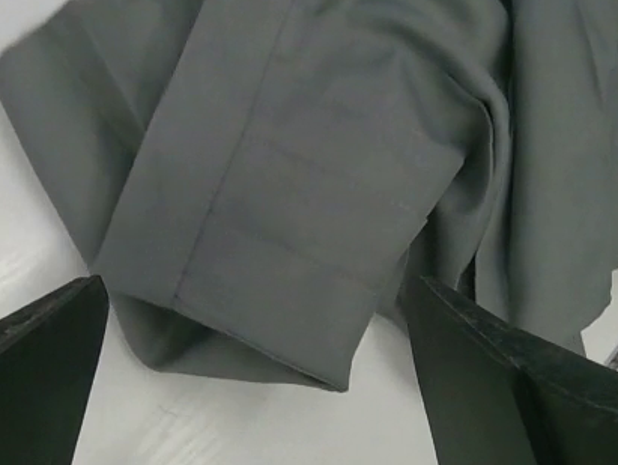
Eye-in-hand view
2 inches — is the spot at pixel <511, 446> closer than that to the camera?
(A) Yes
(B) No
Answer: B
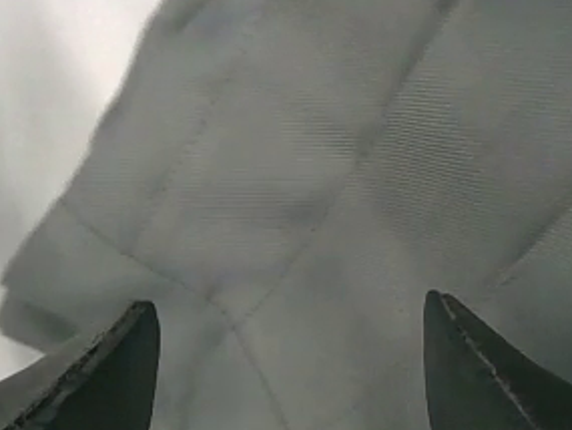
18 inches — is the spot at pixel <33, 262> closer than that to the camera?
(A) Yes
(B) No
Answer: A
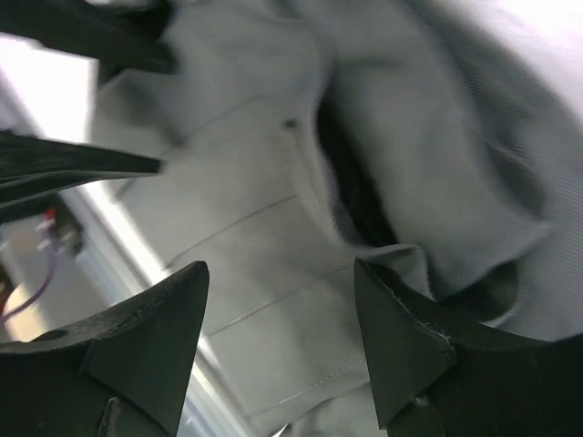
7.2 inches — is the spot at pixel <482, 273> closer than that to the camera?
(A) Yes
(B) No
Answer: A
